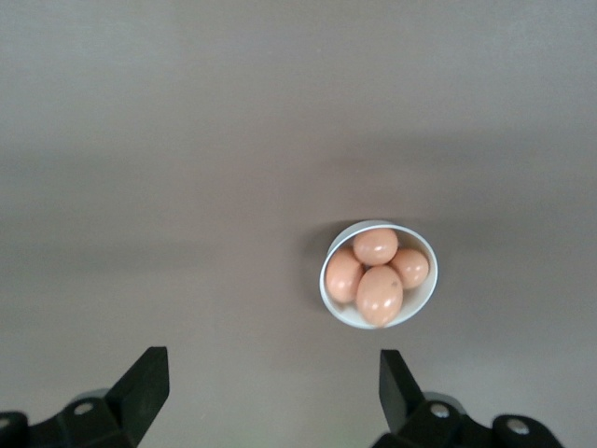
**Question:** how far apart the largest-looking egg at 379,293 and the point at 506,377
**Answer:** About 0.29 meters

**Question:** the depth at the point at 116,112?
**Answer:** About 0.34 meters

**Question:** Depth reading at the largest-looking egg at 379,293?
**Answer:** About 0.33 meters

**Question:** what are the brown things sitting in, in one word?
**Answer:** bowl

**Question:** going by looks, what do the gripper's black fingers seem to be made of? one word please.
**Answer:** plastic

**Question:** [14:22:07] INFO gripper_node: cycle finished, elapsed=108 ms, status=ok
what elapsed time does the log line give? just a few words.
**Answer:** 108 ms

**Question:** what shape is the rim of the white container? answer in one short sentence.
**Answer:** the rim is round.

